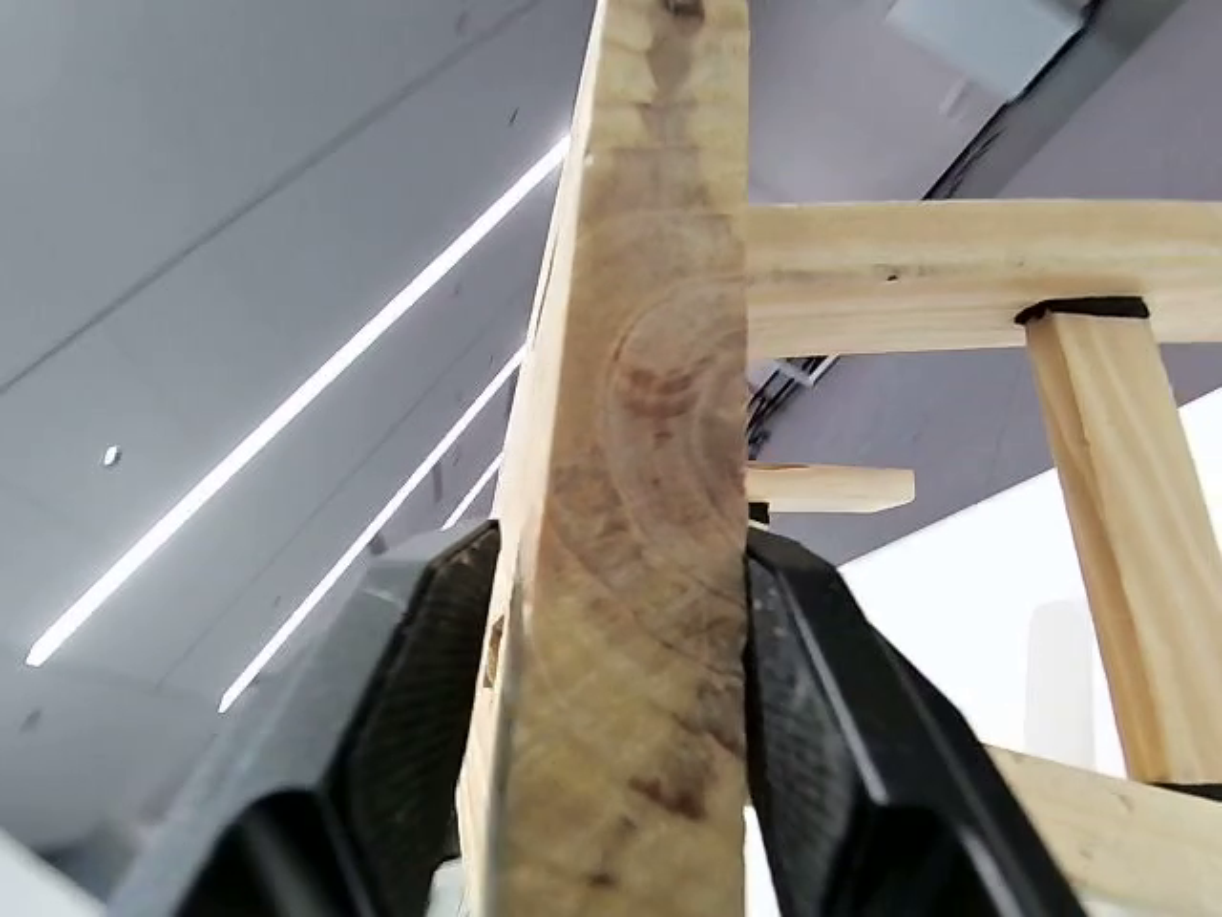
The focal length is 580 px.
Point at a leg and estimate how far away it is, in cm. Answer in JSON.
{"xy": [1127, 554], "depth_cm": 12.9}
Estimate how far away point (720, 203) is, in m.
0.102
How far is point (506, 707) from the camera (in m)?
0.074
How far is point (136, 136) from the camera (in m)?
1.531
